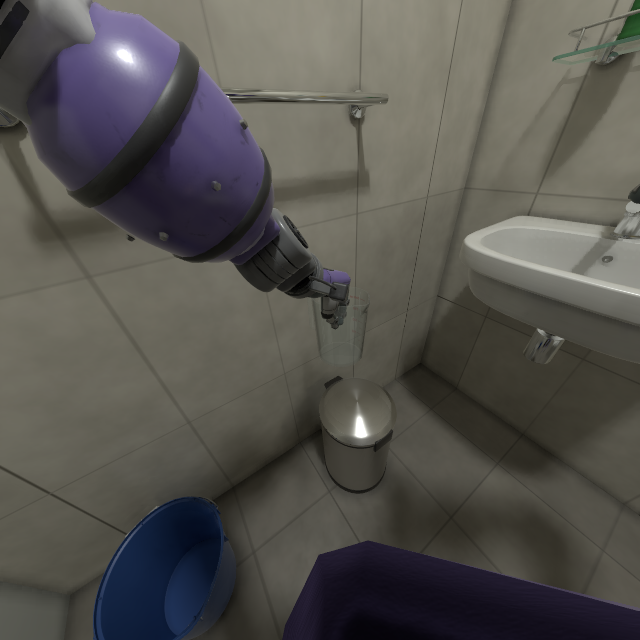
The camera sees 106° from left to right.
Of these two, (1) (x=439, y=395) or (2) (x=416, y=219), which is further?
(1) (x=439, y=395)

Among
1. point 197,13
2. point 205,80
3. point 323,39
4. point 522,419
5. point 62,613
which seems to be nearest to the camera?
point 205,80

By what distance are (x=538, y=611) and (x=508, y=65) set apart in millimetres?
1099

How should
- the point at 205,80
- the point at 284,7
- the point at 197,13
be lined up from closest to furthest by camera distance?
the point at 205,80 < the point at 197,13 < the point at 284,7

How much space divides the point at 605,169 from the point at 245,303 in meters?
0.95

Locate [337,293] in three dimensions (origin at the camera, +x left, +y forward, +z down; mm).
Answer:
(-18, 248, -27)

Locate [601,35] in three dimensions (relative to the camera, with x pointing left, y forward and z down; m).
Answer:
(-0.624, 0.530, -0.630)

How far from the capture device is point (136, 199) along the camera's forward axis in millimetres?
132

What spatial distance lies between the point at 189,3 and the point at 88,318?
20.23 inches

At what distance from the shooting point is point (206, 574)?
2.435 ft

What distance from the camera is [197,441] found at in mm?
724

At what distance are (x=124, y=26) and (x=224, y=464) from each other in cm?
100.8

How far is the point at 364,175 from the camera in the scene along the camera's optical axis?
2.024 ft

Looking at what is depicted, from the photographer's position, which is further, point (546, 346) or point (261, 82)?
point (546, 346)

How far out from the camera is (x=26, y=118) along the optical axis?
0.368 ft

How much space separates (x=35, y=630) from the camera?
1.991 ft

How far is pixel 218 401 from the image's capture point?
2.286 ft

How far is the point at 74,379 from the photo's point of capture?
471 mm

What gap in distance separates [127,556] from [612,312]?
1190mm

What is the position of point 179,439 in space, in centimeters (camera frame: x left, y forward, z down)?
(40.1, 68.2, 34.1)

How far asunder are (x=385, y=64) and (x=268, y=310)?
61.2cm

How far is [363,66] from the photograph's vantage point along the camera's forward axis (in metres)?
0.50

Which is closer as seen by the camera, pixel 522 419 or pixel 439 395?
pixel 522 419
